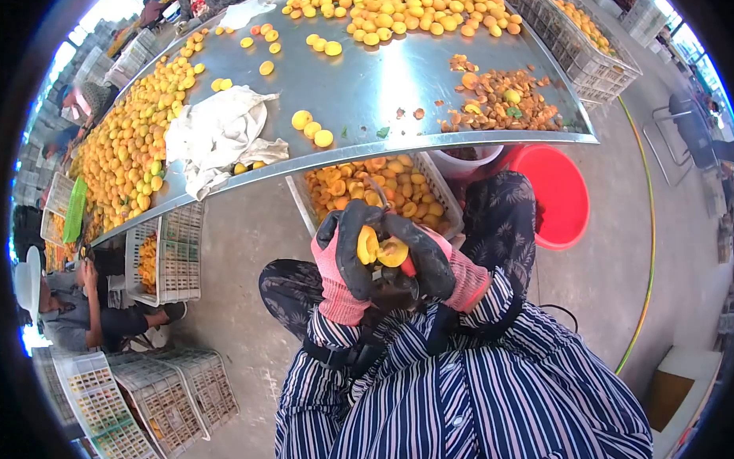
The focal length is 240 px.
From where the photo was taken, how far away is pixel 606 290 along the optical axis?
71.3cm

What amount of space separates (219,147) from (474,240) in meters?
0.585

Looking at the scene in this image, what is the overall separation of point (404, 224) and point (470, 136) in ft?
0.849

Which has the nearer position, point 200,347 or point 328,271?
point 328,271

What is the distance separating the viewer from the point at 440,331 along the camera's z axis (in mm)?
338

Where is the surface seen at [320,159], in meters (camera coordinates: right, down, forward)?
(-0.087, -0.131, 0.438)

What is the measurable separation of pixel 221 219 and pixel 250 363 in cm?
64.4

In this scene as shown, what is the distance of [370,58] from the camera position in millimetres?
531

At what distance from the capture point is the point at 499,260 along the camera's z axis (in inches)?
15.06

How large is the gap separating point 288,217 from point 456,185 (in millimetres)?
635

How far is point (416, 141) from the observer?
43.1 centimetres

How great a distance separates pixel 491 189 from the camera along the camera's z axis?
41.0cm

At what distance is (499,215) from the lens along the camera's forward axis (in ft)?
1.266

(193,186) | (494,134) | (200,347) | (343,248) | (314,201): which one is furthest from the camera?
(200,347)

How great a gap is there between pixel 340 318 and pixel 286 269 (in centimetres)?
23.5

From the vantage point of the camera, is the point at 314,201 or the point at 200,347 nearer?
the point at 314,201

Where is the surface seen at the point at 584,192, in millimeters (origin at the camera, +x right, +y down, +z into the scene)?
(655, -118, 512)

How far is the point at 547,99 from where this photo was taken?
44.1cm

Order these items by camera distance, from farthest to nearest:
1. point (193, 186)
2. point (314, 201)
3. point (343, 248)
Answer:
point (314, 201) → point (193, 186) → point (343, 248)

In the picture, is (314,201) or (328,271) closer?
(328,271)

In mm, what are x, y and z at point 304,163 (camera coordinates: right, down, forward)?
(-121, -126, 444)

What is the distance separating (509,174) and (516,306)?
0.829 feet

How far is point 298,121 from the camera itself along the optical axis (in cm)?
47.8
